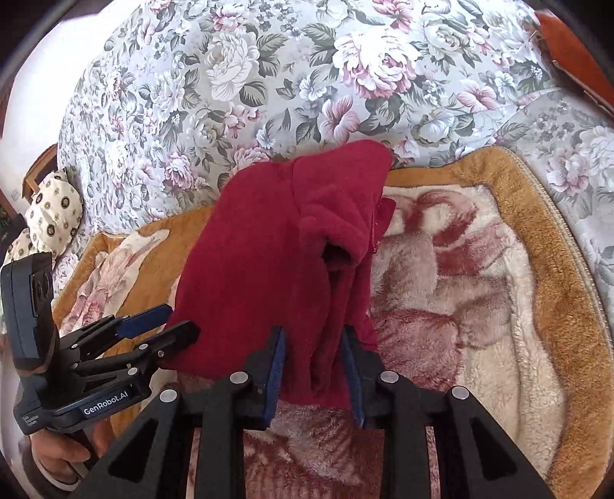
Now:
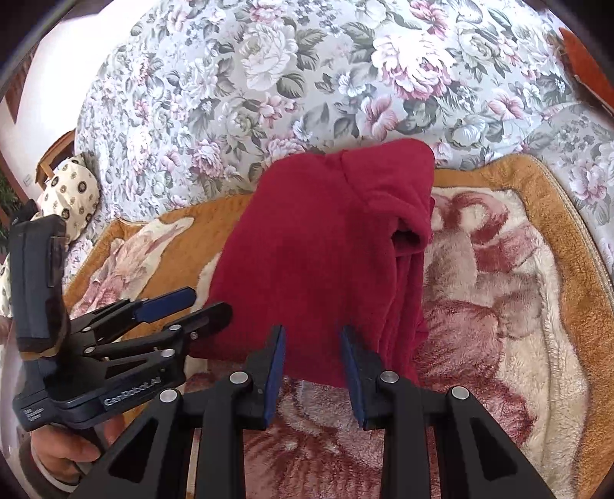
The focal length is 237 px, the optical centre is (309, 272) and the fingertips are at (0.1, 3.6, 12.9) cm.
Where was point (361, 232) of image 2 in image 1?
[296, 247]
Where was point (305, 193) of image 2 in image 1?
[253, 206]
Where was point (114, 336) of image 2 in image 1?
[99, 351]
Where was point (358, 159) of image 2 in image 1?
[306, 167]
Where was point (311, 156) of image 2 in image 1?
[269, 166]
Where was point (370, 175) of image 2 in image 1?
[313, 186]
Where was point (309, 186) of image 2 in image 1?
[257, 199]
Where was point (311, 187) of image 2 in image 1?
[259, 199]
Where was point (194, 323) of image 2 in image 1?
[161, 342]
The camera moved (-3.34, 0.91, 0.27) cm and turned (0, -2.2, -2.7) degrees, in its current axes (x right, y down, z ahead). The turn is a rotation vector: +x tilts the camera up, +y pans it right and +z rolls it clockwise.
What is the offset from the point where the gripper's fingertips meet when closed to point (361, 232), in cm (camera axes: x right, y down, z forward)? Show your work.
In image 1: (296, 247)
Lens distortion: small
Corrected for the turn = (296, 247) rotated by (0, 2.2, 2.7) degrees = (306, 247)
Parallax in x = 306 - 361 = -55 px
Pixels from centre = 306 - 309 = -3 px
Depth = (focal length × move right - pixels from centre × move ahead) / parallax = (237 × (-3.34) - (-3) × 0.27) / (-55) = (-791.58 - (-0.81)) / (-55) = -790.77 / (-55) = 14.4 cm
Right of the camera ≈ 3.3 cm
Down from the camera ≈ -2.5 cm
Offset = (right, down, depth) - fingertips = (3.3, -2.5, 14.4) - (0.1, 3.6, 12.9) = (3.2, -6.1, 1.5) cm
Would closing now pinch that exact spot? no
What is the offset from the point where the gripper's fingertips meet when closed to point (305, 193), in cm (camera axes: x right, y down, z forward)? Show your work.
In image 1: (253, 206)
Lens distortion: too large to triangulate
Estimated depth ≈ 19.4 cm
Right of the camera ≈ -0.3 cm
Down from the camera ≈ -6.8 cm
Offset = (right, down, depth) - fingertips = (-0.3, -6.8, 19.4) - (0.1, 3.6, 12.9) = (-0.4, -10.4, 6.5) cm
Would closing now pinch that exact spot? no
